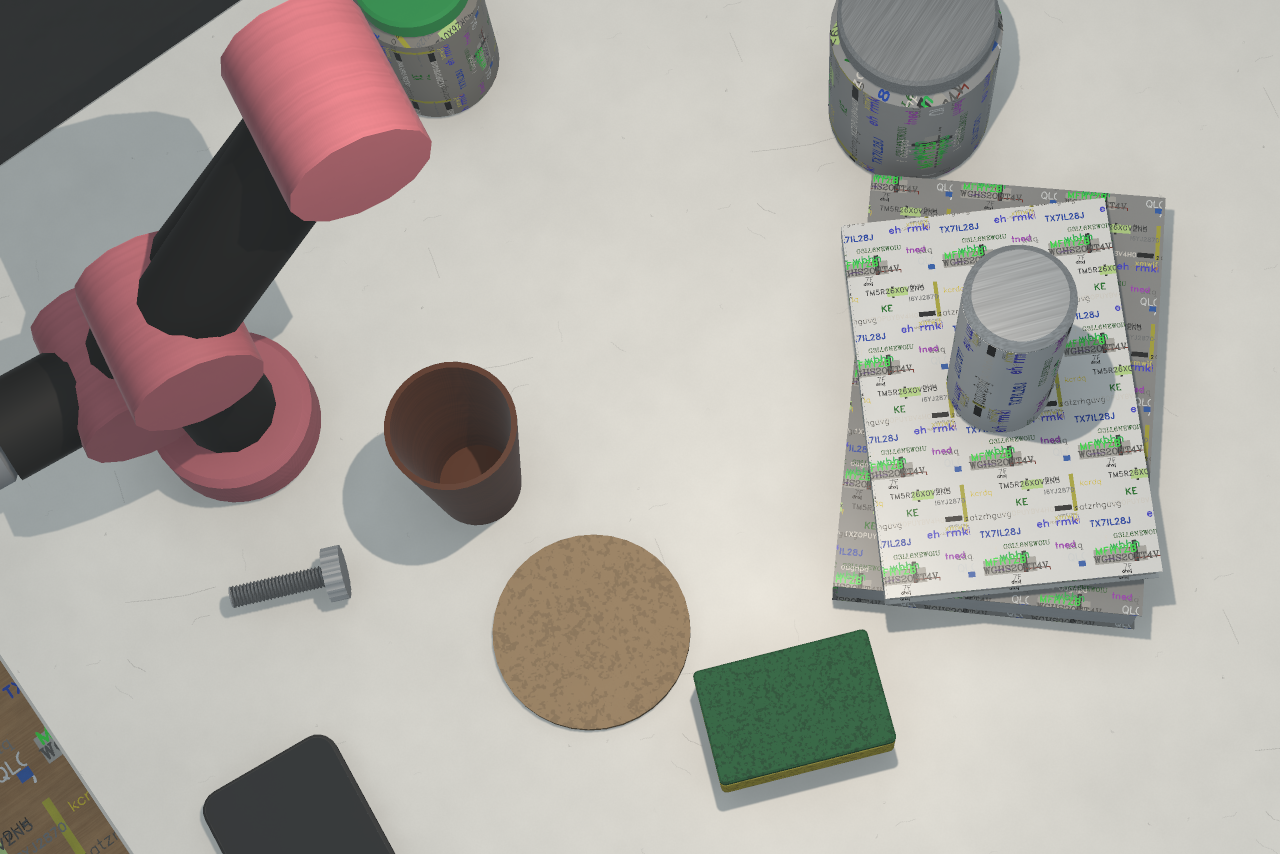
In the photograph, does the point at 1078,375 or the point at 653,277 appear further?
the point at 653,277

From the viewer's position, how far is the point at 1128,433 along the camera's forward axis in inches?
47.70

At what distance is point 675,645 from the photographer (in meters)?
1.237

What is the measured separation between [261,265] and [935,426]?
36.1 cm

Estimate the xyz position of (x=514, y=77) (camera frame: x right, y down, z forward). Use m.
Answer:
(-0.071, -0.197, 1.343)

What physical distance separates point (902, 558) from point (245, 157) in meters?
0.392

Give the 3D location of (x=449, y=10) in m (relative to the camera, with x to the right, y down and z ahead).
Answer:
(-0.099, -0.215, 1.234)

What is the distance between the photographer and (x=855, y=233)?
1.253 metres

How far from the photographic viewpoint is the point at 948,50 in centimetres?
119.8

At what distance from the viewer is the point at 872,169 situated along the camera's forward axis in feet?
4.266

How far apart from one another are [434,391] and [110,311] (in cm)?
17.2

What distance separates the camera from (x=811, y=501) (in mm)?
1259

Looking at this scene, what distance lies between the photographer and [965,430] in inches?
47.94

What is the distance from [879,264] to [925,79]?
105mm

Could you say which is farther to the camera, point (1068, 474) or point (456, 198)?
point (456, 198)

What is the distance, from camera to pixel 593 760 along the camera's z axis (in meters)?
1.226

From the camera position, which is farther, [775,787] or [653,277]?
[653,277]
